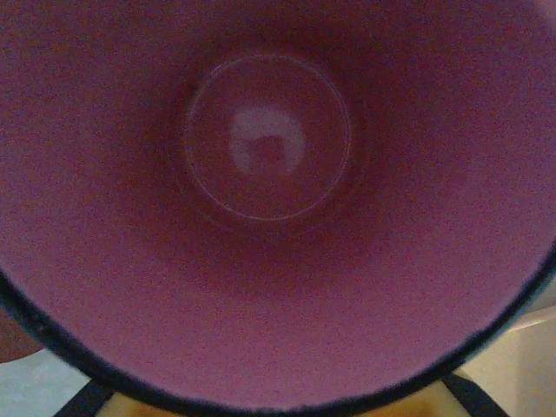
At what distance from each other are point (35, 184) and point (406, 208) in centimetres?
7.3

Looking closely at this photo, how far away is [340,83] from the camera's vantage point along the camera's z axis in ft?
0.459

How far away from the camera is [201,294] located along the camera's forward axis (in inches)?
2.62

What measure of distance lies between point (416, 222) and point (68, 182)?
6.8 cm

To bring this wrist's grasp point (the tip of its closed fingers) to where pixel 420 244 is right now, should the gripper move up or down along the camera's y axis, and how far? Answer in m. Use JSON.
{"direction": "up", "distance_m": 0.023}

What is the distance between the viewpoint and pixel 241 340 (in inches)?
2.23

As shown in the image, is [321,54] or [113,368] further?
[321,54]

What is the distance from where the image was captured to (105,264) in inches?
2.24

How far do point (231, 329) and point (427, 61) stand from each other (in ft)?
0.232

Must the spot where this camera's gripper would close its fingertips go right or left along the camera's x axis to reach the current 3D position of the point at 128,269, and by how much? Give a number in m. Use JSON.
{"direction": "left", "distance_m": 0.028}

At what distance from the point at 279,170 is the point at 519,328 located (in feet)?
0.476

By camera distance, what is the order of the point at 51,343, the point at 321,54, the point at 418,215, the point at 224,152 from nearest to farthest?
1. the point at 51,343
2. the point at 418,215
3. the point at 321,54
4. the point at 224,152

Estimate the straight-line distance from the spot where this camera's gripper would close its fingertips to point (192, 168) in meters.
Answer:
0.081

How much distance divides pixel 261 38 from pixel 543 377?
0.695ft

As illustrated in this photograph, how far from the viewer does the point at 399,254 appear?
2.72 inches

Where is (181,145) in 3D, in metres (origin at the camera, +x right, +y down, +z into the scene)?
(-0.040, -0.026, 0.140)

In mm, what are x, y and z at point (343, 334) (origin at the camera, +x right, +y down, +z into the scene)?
(11, 21, 56)

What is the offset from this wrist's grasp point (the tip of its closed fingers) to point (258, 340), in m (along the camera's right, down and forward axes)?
(-0.004, -0.008, -0.038)

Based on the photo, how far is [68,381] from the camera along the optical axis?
16.9 centimetres

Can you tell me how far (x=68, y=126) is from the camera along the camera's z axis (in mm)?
62

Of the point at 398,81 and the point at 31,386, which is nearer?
the point at 398,81

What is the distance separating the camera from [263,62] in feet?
0.482

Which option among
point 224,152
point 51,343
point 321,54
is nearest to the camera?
point 51,343

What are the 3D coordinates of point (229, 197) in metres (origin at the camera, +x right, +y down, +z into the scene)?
(-0.022, -0.005, 0.155)

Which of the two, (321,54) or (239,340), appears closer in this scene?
(239,340)

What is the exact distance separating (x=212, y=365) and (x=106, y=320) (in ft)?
0.054

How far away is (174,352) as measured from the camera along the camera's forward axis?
5.0 centimetres
